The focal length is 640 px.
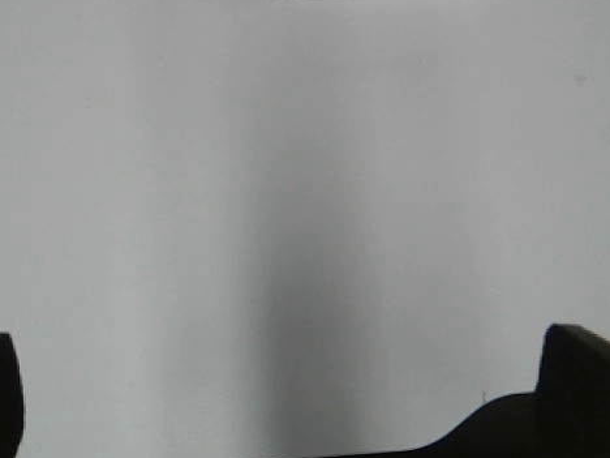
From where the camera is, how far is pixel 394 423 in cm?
34.4

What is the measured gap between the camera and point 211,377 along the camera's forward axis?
1.113ft

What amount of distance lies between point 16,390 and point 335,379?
242 mm

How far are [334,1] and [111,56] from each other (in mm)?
132

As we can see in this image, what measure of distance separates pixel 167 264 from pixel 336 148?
11.4 centimetres

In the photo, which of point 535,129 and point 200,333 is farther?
point 535,129

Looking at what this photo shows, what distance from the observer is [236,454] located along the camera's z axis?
33.6cm

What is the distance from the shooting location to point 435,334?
1.156 feet

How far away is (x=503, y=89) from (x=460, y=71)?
0.027 m

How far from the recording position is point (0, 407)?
0.110m

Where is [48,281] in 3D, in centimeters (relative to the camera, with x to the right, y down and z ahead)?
(-13.6, 2.8, 34.0)

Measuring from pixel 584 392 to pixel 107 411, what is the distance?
27.7 cm

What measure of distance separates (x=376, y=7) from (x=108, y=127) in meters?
0.168

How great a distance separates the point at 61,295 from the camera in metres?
0.339

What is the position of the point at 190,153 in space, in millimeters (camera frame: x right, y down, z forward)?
(-64, -42, 354)

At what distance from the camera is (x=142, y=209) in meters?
0.348

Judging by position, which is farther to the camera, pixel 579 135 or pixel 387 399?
pixel 579 135

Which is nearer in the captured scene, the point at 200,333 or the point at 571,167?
the point at 200,333

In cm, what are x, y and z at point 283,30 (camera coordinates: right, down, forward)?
(-1.2, -11.4, 36.7)

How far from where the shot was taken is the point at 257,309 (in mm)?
346

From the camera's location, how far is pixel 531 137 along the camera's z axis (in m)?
0.371
